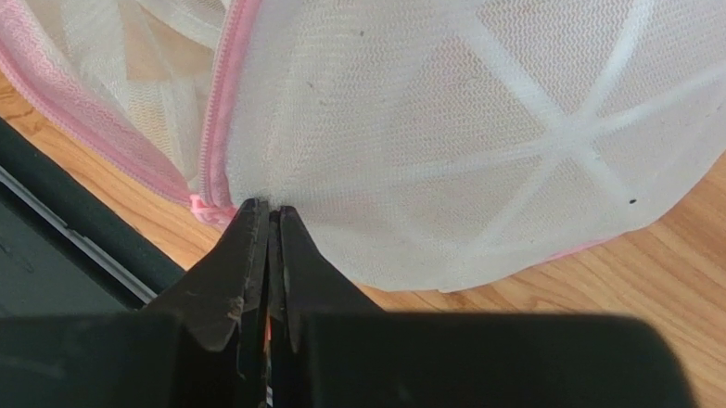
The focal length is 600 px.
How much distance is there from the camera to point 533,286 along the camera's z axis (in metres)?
0.218

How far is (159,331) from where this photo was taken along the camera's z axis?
0.035m

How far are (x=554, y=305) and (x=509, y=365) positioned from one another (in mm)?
193

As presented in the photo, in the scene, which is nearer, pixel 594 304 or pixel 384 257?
pixel 384 257

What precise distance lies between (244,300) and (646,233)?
165 millimetres

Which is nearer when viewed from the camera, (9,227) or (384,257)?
(384,257)

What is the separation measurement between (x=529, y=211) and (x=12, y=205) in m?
0.209

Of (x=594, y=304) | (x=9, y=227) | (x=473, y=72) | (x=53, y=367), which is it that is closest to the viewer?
(x=53, y=367)

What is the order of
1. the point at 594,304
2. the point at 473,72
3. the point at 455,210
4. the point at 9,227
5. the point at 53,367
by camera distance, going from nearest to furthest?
the point at 53,367
the point at 473,72
the point at 455,210
the point at 594,304
the point at 9,227

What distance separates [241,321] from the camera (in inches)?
3.10

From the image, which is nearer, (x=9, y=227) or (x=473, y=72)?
(x=473, y=72)

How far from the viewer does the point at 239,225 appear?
0.408 ft

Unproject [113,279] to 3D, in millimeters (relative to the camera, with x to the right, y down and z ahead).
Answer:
(-105, 32, 242)

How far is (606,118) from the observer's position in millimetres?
137

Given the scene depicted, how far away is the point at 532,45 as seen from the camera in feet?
0.404

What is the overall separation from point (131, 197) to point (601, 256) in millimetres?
174

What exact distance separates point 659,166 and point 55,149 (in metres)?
0.213

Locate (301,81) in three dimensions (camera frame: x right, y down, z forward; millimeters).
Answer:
(-13, -25, 121)

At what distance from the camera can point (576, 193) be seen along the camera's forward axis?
15.2 cm

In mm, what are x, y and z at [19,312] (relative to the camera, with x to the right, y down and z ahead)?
(-149, 48, 244)

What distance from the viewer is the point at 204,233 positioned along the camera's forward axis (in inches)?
9.08

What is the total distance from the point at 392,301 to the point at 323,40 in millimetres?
130

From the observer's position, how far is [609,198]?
15.6 centimetres
